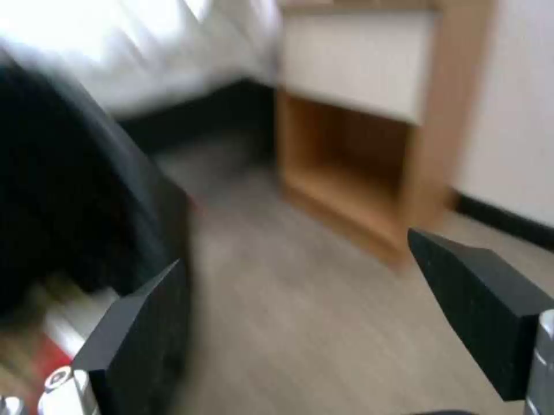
Operator: Estimate how far the spot at pixel <363, 385> lies from the spot at pixel <352, 30> in the physical scene. I need it in meters.
Robot: 0.47
Operator: the depth at the spot at pixel <363, 385> (meters)?
Robot: 0.44
Operator: Let me know the depth of the spot at pixel <361, 19>. I need it in meters.
Robot: 0.52
Operator: am i right that the spot at pixel <202, 55> is further from camera than the spot at pixel <352, 30>
Robot: Yes
